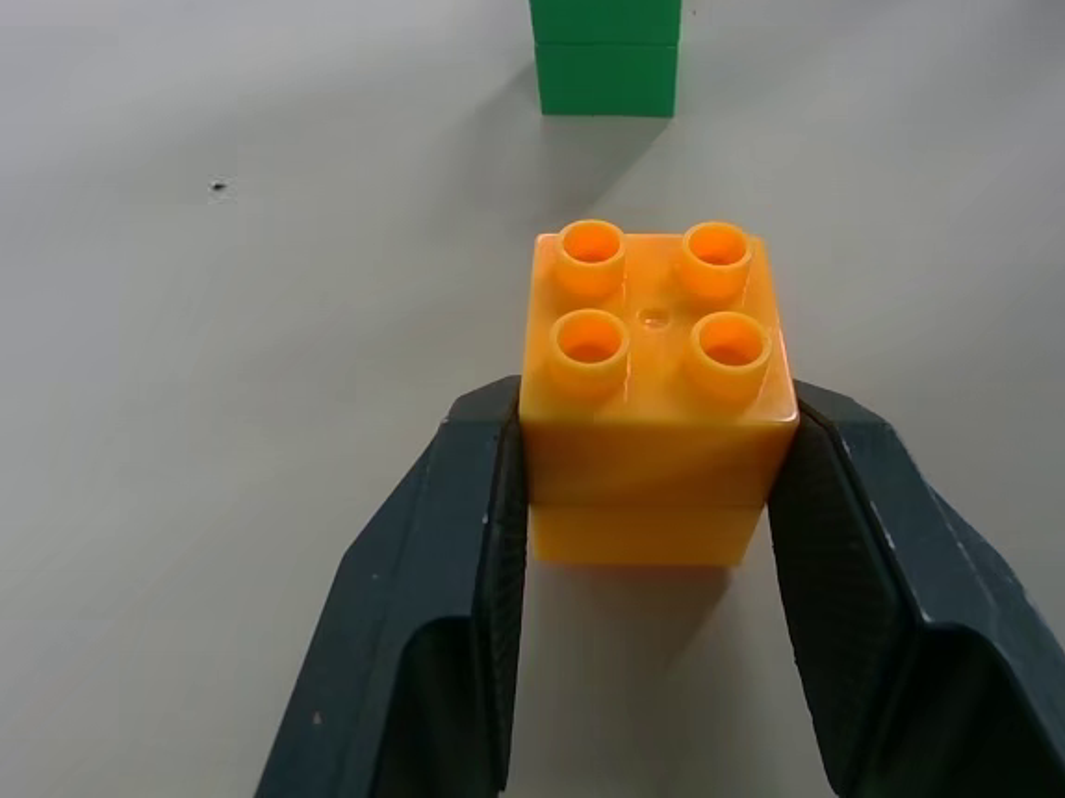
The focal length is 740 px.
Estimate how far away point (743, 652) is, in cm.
8.7
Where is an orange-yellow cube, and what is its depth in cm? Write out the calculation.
Location: (657, 398)
Edges: (522, 391), (793, 395)
Span in the image = √((793 - 522)² + (395 - 391)²) = 271 px
True span ≈ 3.0 cm
Depth = focal length × true span / span in the image = 740 × 3.0 / 271 = 8.2 cm
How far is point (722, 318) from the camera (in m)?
0.082
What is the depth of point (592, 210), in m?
0.144
